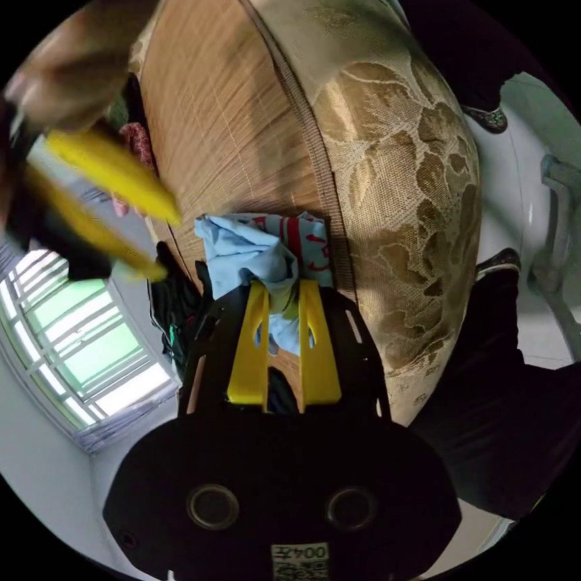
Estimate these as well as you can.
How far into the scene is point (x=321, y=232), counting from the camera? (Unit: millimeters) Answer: 156 millimeters
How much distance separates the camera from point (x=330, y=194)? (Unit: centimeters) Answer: 15.0 centimeters
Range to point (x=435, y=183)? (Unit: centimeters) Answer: 10.9 centimeters
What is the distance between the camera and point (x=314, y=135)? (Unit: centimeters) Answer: 12.7 centimeters
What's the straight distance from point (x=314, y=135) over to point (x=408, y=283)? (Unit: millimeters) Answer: 149 millimeters
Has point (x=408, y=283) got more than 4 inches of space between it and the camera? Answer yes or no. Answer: yes
